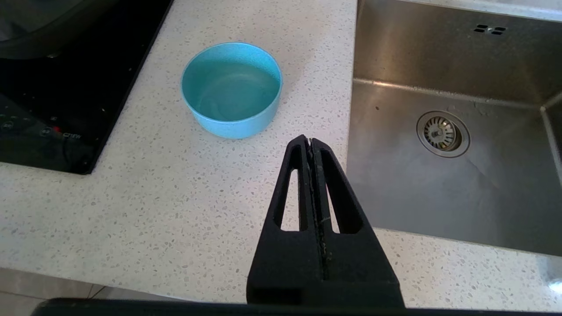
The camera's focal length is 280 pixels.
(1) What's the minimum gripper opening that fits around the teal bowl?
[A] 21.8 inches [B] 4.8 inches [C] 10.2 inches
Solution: [B] 4.8 inches
